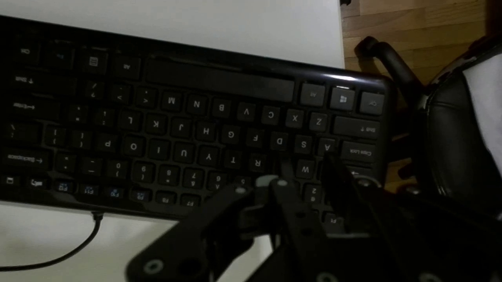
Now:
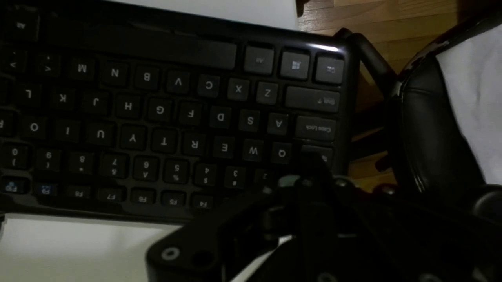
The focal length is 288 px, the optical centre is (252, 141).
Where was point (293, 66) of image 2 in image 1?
[341, 100]
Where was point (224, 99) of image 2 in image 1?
[283, 126]
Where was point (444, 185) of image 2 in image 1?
[466, 196]
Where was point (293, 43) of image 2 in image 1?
[341, 80]
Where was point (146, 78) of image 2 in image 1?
[221, 108]
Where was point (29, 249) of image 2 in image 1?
[118, 242]
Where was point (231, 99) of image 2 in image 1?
[288, 126]
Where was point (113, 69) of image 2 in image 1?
[196, 101]
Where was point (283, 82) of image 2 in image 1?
[332, 113]
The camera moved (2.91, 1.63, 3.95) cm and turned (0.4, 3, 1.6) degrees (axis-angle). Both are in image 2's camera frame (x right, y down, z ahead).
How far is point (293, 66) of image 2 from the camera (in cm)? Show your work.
Match in image 1: (341, 100)
Lens distortion: small
Corrected for the turn = (341, 100) rotated by (-0.4, -3, -1.6) degrees = (324, 100)
Parallax in y = 100 - 66 = 34 px
Pixels from centre = 100 - 141 = -41 px
Depth = (focal length · move down - pixels from centre · move ahead) / parallax = (288 · 1.63 - (-41) · 3.95) / 34 = (469.44 - (-161.95)) / 34 = 631.39 / 34 = 18.6 cm
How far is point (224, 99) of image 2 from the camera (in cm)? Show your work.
Match in image 1: (283, 126)
Lens distortion: small
Corrected for the turn = (283, 126) rotated by (-0.4, -3, -1.6) degrees = (267, 127)
Parallax in x = 267 - 224 = 43 px
Pixels from centre = 267 - 252 = 15 px
Depth = (focal length · move right - pixels from centre · move ahead) / parallax = (288 · 2.91 - 15 · 3.95) / 43 = (838.08 - 59.25) / 43 = 778.83 / 43 = 18.1 cm
